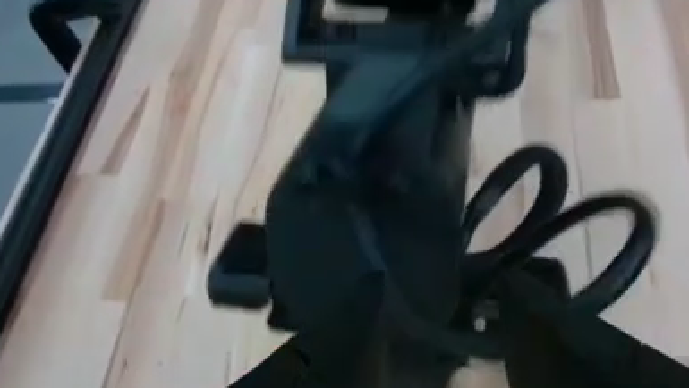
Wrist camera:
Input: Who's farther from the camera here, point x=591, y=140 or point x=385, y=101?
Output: Point x=591, y=140
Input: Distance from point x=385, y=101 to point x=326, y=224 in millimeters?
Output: 40 millimetres
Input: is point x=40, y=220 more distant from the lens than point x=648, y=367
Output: Yes
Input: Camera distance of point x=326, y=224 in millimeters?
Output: 172 millimetres
